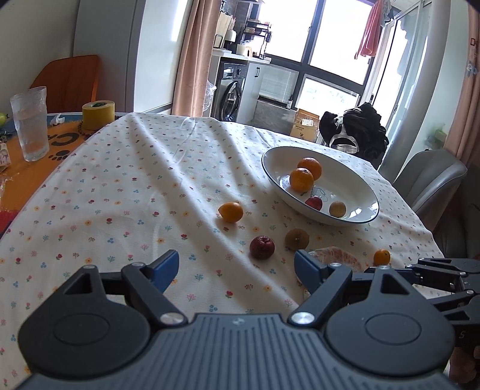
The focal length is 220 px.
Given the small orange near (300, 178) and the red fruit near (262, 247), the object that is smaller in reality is the red fruit.
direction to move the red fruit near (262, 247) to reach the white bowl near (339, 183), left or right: right
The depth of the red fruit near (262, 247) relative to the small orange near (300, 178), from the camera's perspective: closer.
